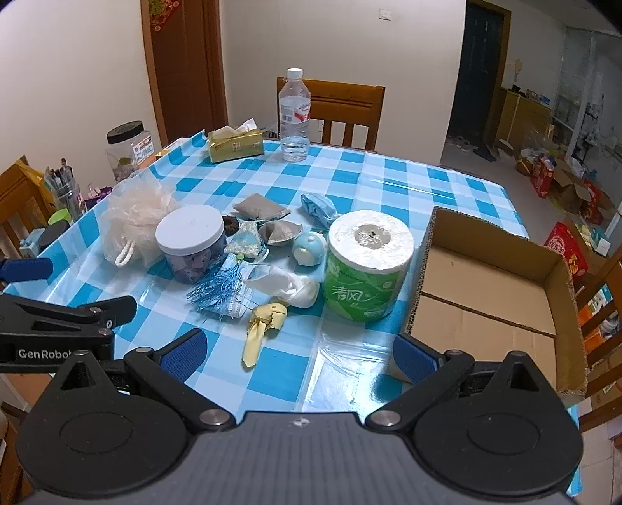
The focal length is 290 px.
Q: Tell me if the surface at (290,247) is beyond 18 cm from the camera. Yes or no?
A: Yes.
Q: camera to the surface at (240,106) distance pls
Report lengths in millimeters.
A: 2065 mm.
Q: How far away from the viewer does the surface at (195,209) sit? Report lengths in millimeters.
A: 389 mm.
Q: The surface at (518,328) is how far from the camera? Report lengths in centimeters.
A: 30.7 cm.
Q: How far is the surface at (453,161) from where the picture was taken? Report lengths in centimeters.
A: 243.4 cm.
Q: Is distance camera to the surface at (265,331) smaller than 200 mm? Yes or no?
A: No.
